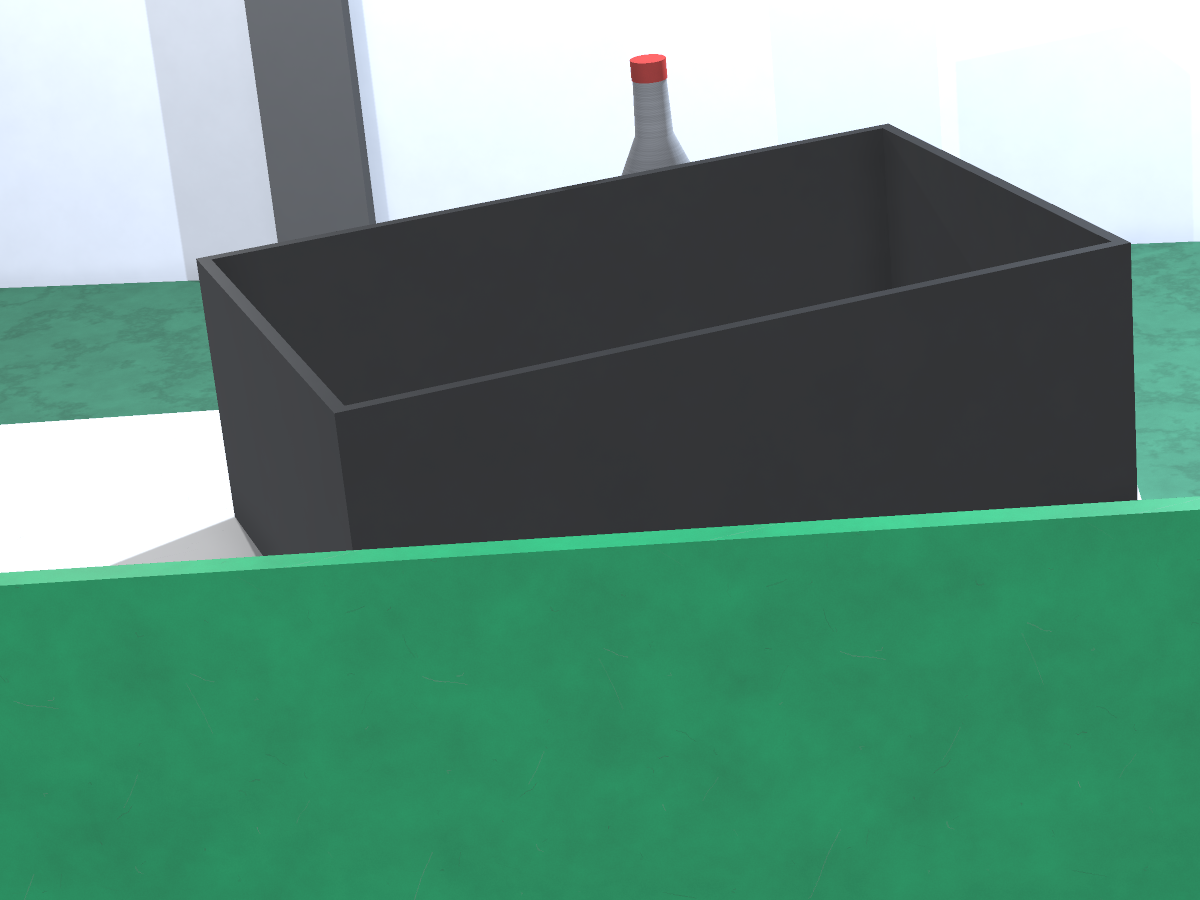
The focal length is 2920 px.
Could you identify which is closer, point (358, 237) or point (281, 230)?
point (358, 237)

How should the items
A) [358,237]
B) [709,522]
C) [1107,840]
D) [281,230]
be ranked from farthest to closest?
1. [281,230]
2. [358,237]
3. [709,522]
4. [1107,840]

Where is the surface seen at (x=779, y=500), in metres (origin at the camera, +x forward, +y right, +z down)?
(2.071, 0.127, 0.036)

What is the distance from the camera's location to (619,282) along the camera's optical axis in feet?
7.90

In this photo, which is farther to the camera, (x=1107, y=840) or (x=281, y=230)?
(x=281, y=230)

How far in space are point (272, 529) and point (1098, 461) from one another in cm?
62.4

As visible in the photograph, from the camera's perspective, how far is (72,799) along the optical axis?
1836 millimetres

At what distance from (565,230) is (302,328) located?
23.1 centimetres

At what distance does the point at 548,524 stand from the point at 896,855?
35.5 centimetres

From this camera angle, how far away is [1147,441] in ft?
12.83

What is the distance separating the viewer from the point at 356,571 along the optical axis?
176.7cm

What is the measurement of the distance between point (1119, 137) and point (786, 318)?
2.72m

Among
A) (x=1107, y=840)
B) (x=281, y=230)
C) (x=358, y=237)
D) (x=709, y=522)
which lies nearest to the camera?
(x=1107, y=840)

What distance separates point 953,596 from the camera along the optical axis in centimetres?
175.2

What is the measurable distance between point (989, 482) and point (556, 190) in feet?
1.51

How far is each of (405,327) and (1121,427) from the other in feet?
1.91

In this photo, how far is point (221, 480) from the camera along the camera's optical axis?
2.44 m

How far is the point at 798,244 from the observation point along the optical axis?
2455 millimetres

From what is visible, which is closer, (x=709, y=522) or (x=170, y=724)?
(x=170, y=724)

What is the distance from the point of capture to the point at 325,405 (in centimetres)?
194.9

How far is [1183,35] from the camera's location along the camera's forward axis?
4.55 m

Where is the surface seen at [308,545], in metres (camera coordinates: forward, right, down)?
(2.103, -0.210, 0.069)

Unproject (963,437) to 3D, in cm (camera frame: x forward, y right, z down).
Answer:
(210.9, 26.3, -0.9)
